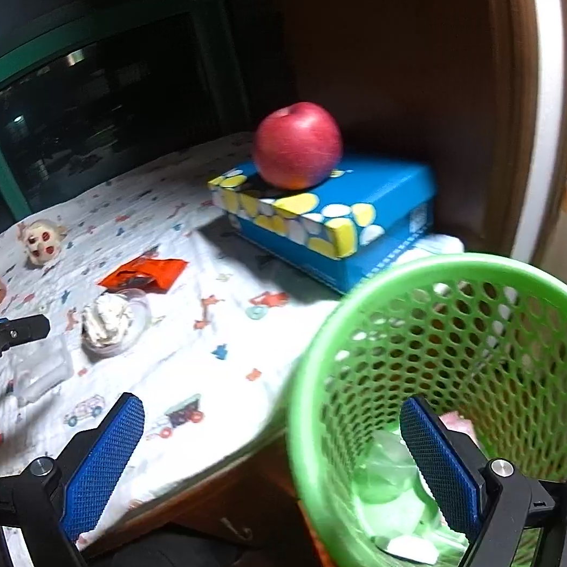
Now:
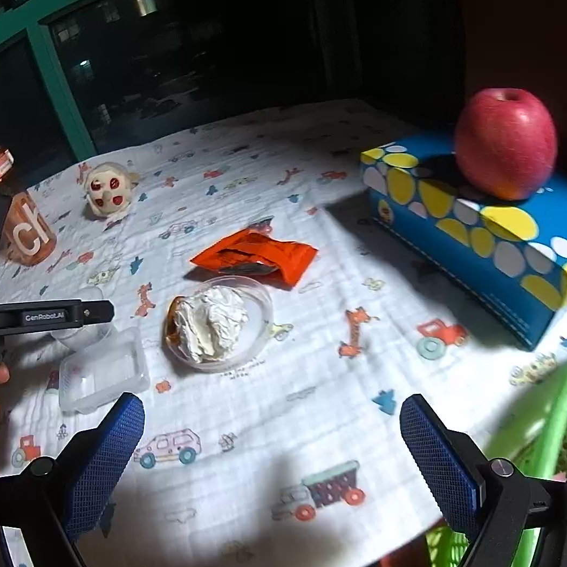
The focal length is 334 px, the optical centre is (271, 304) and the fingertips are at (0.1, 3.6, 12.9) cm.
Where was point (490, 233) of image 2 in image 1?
[281, 217]
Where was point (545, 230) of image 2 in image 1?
[324, 202]
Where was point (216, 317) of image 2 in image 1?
[102, 310]
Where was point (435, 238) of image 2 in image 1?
[259, 233]
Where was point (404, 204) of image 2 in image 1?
[236, 213]
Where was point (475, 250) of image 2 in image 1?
[278, 233]
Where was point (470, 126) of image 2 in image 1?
[256, 144]
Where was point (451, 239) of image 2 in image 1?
[265, 230]
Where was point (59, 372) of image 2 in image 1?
[15, 379]
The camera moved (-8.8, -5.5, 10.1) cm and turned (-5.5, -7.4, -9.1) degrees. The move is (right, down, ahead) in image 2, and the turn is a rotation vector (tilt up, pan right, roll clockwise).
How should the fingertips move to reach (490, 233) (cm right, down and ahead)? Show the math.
In image 1: (281, 217)
Lens distortion: too large to triangulate
Depth ≈ 18.9 cm
Right of the camera ≈ 15.0 cm
Down from the camera ≈ -4.9 cm
Offset = (right, down, depth) − fingertips = (15.0, -4.9, 18.9) − (0.1, 3.6, 12.9) = (14.9, -8.5, 6.0) cm
If I closed now, would that point be between the fingertips? no
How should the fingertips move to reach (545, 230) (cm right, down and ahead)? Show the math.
In image 1: (324, 202)
Lens distortion: too large to triangulate
Depth ≈ 16.4 cm
Right of the camera ≈ 18.5 cm
Down from the camera ≈ -5.0 cm
Offset = (right, down, depth) − fingertips = (18.5, -5.0, 16.4) − (0.1, 3.6, 12.9) = (18.4, -8.6, 3.5) cm
If I closed now, would that point be between the fingertips? no
